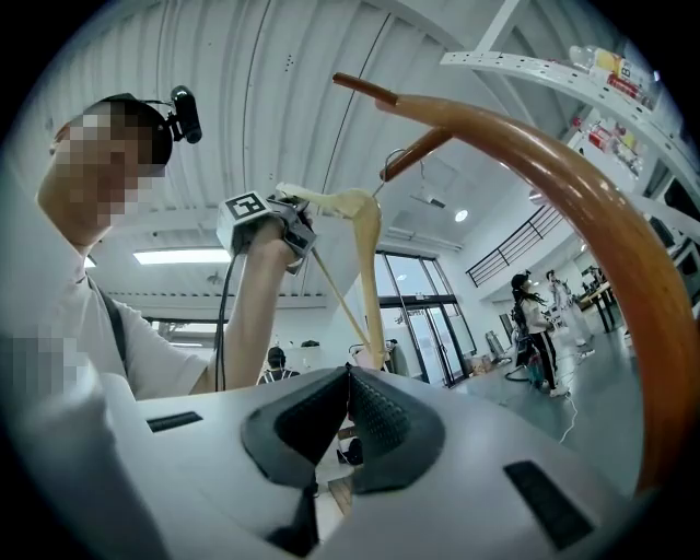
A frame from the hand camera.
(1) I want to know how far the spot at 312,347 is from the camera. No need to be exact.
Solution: 2.6 metres
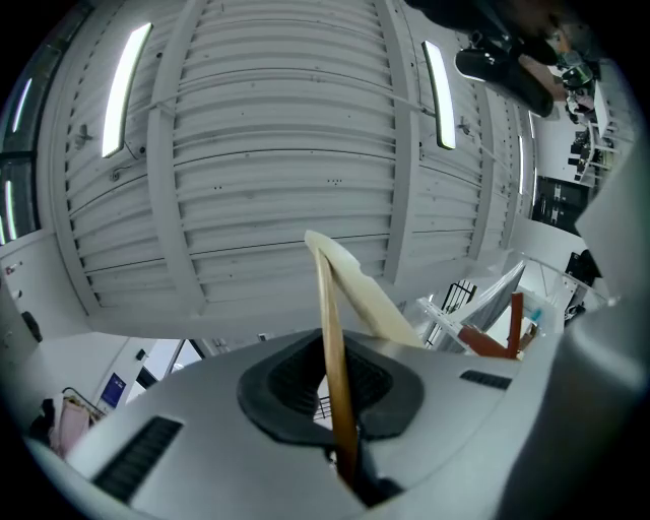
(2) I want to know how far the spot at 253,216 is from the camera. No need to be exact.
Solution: 1.1 metres
